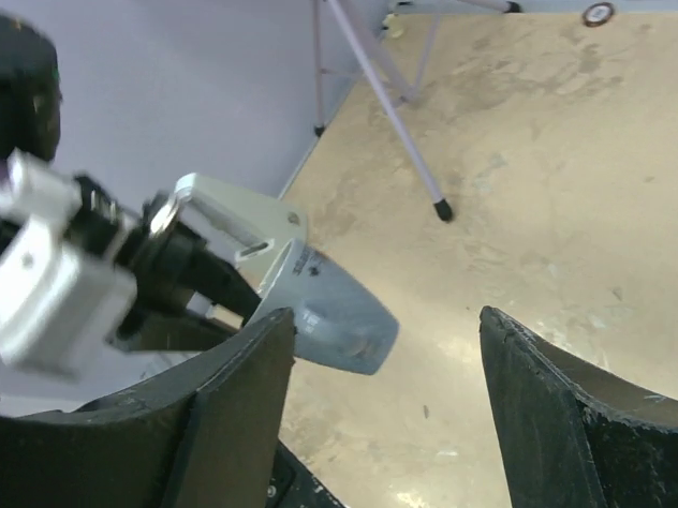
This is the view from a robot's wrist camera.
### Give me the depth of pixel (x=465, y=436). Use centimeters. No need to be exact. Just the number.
47

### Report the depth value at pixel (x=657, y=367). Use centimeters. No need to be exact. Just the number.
39

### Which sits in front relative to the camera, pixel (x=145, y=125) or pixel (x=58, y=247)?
pixel (x=58, y=247)

